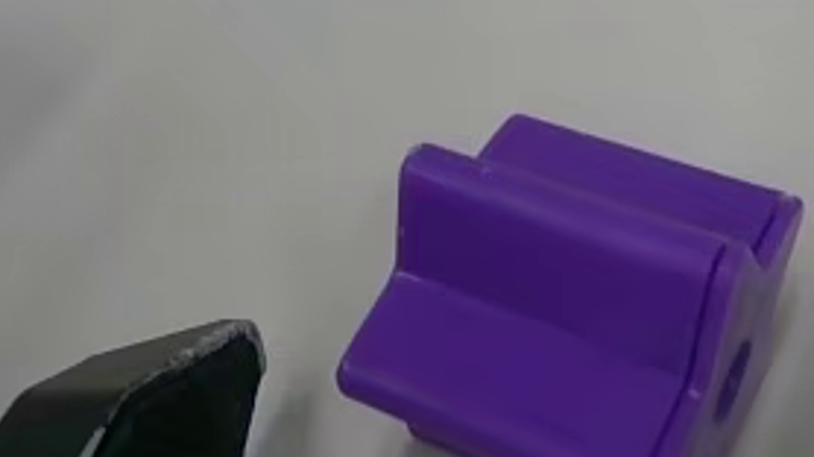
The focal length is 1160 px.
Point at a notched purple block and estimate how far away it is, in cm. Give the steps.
Position in the image: (569, 329)
Edge pixels: (396, 266), (759, 380)
Size in pixels = √((759 - 396)² + (380 - 266)²) = 380 px
Actual size ≈ 3.4 cm
Depth = focal length × actual size / size in pixels = 1160 × 3.4 / 380 = 10.4 cm
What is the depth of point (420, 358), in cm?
9.7
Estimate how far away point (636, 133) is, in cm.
13.5
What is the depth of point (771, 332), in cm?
11.1
